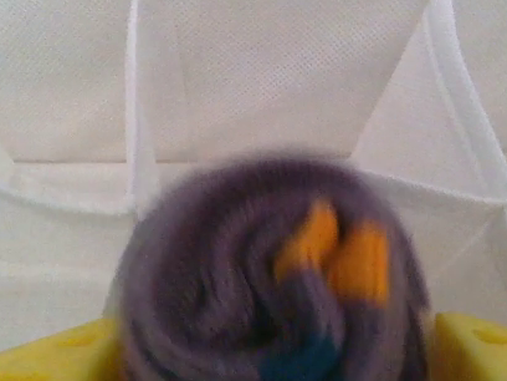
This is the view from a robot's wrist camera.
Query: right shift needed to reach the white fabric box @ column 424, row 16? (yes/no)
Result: yes
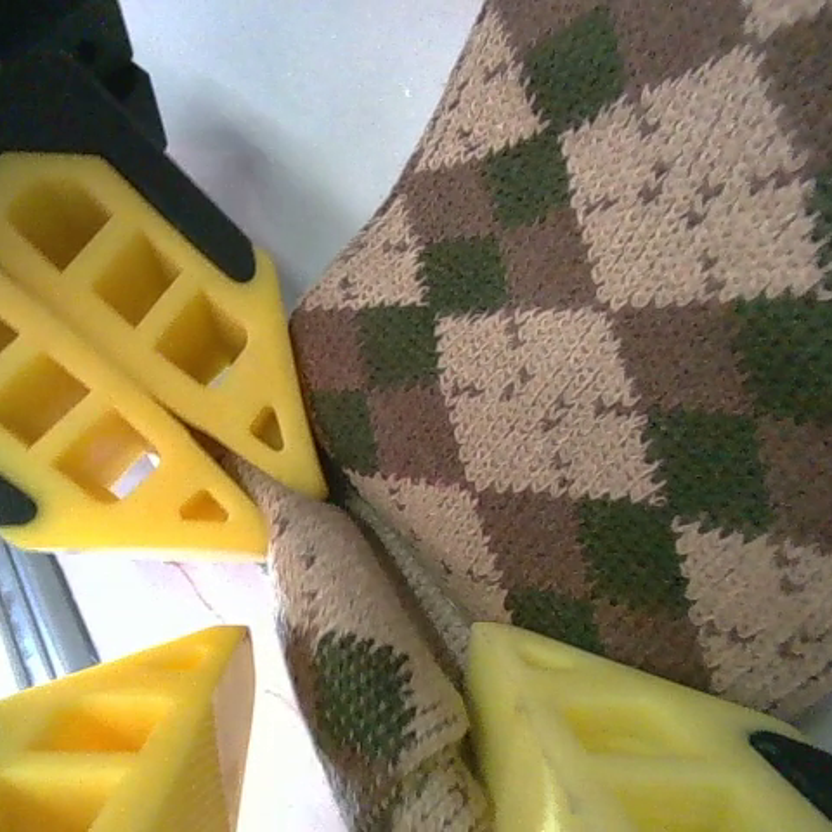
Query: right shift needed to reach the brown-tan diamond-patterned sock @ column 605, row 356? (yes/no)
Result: yes
